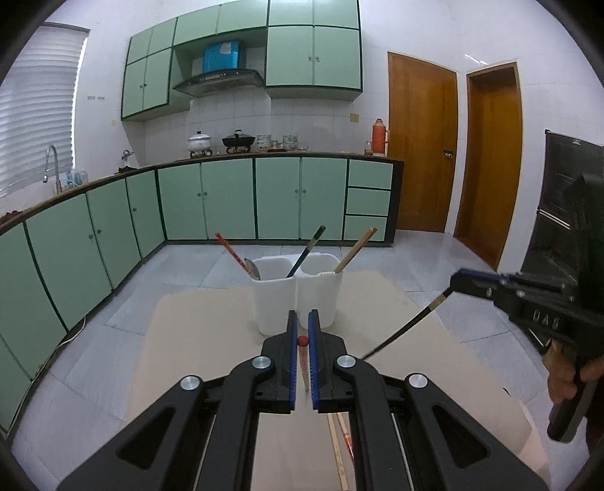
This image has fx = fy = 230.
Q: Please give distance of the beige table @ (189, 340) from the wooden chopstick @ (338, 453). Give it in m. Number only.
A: 0.311
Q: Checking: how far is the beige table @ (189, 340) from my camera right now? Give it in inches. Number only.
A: 14.4
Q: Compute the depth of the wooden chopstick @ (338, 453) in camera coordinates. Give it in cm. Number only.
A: 19.9
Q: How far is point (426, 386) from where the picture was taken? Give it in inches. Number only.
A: 2.4
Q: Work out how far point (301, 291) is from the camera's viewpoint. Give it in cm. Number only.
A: 36.5
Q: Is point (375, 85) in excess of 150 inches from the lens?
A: Nope
